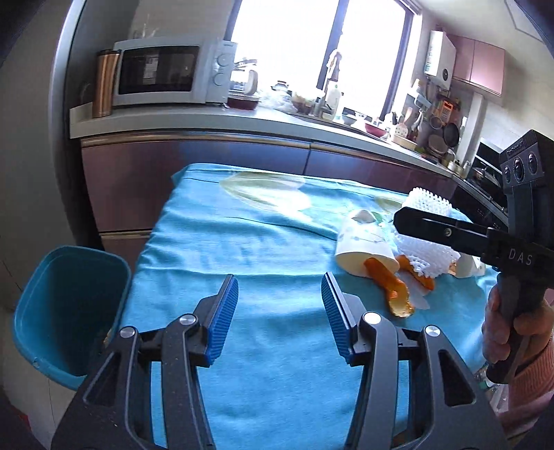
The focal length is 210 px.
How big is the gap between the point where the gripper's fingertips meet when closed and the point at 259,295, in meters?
0.065

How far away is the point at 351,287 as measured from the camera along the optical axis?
0.218m

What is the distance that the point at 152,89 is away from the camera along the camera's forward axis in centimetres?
50.7

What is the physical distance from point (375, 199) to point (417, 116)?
62.87 inches

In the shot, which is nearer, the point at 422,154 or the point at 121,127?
the point at 121,127

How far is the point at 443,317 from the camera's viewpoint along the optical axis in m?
0.196

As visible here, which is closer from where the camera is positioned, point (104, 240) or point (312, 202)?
point (312, 202)

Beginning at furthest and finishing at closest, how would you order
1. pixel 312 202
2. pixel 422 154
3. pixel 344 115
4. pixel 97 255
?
pixel 422 154, pixel 344 115, pixel 312 202, pixel 97 255

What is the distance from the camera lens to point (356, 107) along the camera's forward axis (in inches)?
54.69

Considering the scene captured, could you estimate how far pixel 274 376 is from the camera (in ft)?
0.415

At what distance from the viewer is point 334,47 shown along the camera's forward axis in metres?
1.019

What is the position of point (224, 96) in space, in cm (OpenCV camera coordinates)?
(-19.3, -45.1, 64.2)

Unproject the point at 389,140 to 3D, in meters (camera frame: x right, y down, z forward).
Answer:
(0.822, -0.623, 1.348)

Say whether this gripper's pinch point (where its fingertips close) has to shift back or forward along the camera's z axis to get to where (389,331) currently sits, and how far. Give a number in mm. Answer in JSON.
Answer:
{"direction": "back", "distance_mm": 66}

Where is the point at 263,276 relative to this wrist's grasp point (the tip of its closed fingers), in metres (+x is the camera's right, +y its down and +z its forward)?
(-0.015, 0.017, 0.075)

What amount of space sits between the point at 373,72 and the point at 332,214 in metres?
1.614

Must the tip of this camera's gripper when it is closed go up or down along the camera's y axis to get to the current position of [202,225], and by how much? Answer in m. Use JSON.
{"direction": "up", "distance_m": 0.034}

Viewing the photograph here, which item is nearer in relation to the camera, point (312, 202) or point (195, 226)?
point (195, 226)

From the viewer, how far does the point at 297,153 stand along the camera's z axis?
2.159ft

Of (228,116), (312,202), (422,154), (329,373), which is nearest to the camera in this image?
(329,373)

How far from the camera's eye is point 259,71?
0.988 meters

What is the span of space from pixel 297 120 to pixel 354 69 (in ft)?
3.379

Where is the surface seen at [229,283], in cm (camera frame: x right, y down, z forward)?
(-2.6, 3.1, 10.6)

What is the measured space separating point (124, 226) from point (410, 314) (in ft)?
2.457

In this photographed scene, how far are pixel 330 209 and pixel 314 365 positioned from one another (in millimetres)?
265

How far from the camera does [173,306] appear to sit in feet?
0.499

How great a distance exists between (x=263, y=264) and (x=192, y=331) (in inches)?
5.90
